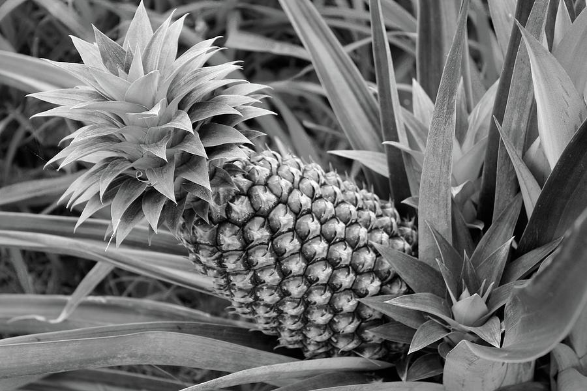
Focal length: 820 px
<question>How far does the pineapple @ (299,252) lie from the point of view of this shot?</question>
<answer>21.0 in.</answer>
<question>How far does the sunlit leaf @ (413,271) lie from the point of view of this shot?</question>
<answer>21.4 in.</answer>
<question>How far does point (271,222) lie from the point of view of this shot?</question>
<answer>20.4 in.</answer>
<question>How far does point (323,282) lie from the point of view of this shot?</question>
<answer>21.4 in.</answer>
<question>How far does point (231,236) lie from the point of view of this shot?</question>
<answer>20.1 in.</answer>
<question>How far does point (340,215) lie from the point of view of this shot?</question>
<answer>21.6 in.</answer>
